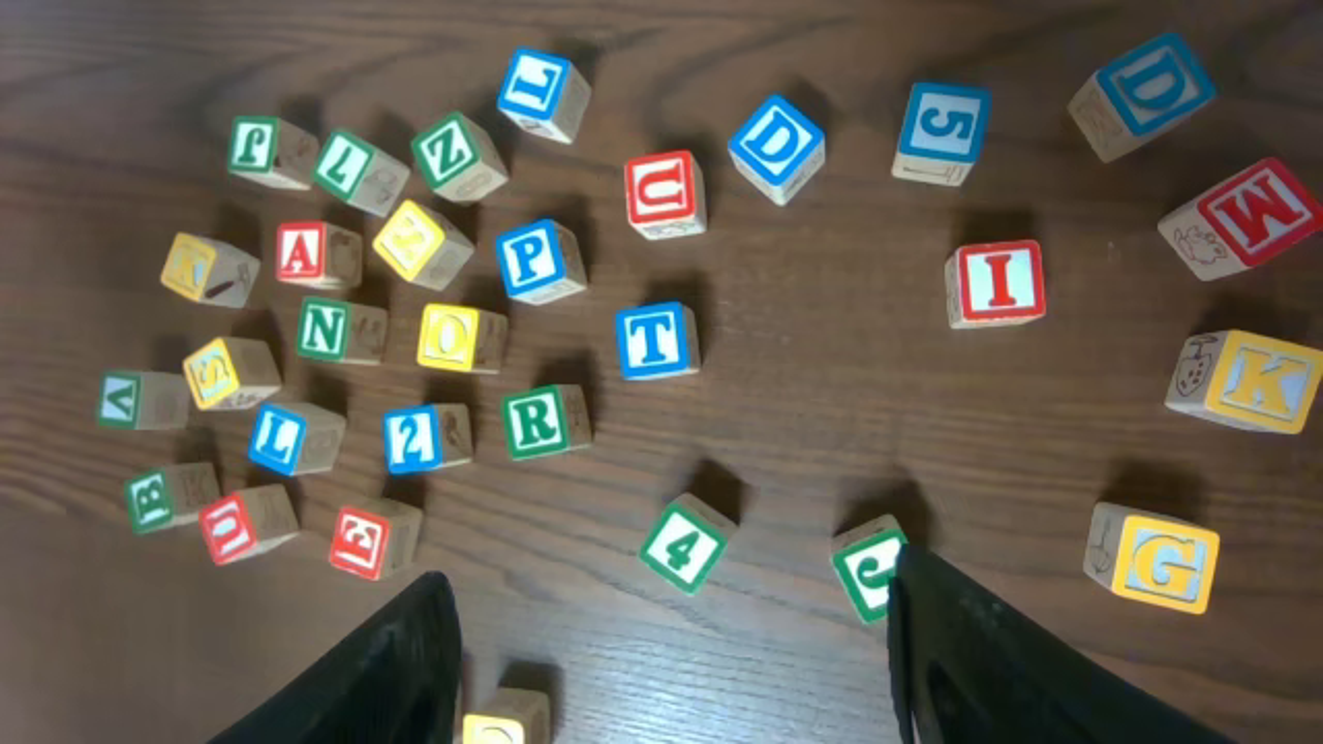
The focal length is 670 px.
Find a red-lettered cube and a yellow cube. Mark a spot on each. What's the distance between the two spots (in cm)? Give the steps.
Red-lettered cube: at (995, 269), depth ≈ 25.8 cm
Yellow cube: at (420, 244), depth ≈ 32.3 cm
Offset in the image plane ≈ 24.6 cm
Depth offset = 32.3 - 25.8 = 6.5 cm
Distance = sqrt(offset in the image plane^2 + depth offset^2) = sqrt(24.6^2 + 6.5^2) = 25.4 cm
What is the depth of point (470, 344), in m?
0.314
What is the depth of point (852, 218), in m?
0.302
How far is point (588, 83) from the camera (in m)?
0.337
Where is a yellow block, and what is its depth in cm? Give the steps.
Pixel: (1266, 375)
Opposite edges: (1253, 424), (1276, 339)
Apparent size = sqrt((1276 - 1253)^2 + (424 - 339)^2) = 88 px
True size ≈ 3.1 cm
Distance from the camera = focal length * true size / apparent size = 670 * 3.1 / 88 = 23.6 cm
